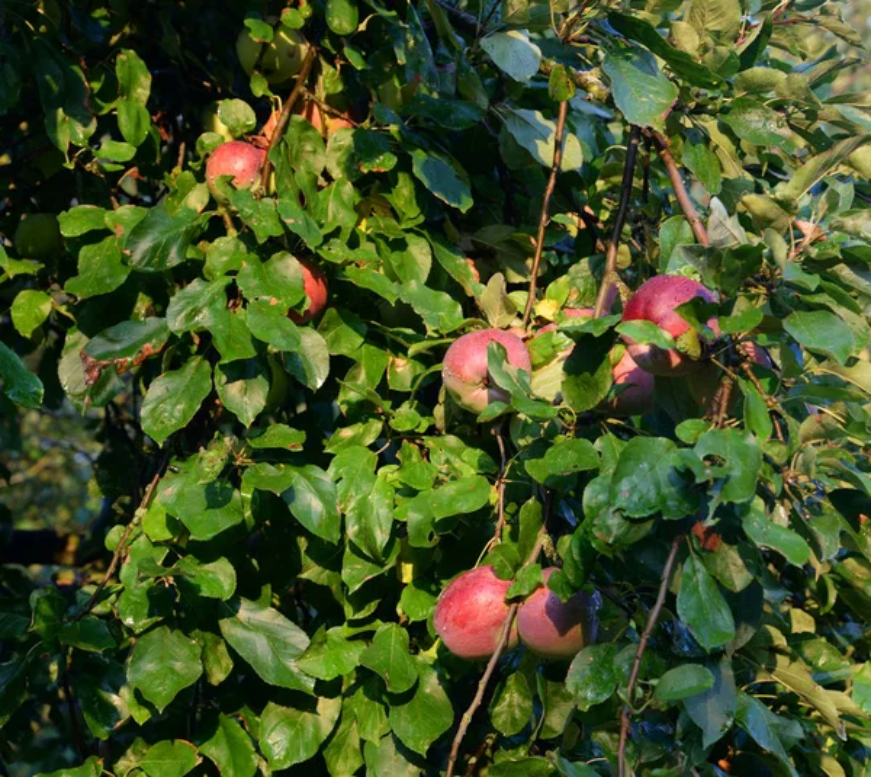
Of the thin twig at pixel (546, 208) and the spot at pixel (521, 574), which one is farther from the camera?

The thin twig at pixel (546, 208).

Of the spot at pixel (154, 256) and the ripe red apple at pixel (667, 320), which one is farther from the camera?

The spot at pixel (154, 256).

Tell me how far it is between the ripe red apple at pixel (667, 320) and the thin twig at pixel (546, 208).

28.9 cm.

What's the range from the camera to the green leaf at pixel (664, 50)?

119.3 cm.

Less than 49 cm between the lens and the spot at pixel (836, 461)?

No.

